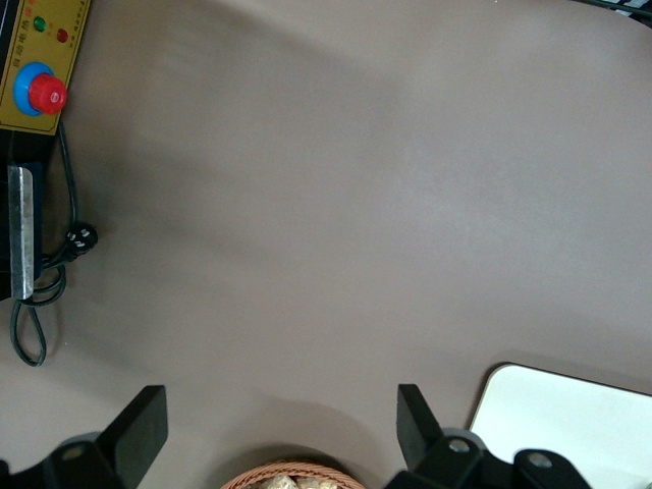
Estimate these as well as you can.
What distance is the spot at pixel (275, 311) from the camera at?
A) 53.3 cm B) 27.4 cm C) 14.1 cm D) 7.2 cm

A

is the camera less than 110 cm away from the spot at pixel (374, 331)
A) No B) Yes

B

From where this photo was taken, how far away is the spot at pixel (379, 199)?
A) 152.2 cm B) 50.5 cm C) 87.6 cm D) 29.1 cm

B

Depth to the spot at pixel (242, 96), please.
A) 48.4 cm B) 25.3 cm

A

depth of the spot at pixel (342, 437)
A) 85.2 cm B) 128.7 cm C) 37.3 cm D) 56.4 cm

D

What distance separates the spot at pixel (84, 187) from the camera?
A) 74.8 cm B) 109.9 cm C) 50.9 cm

C

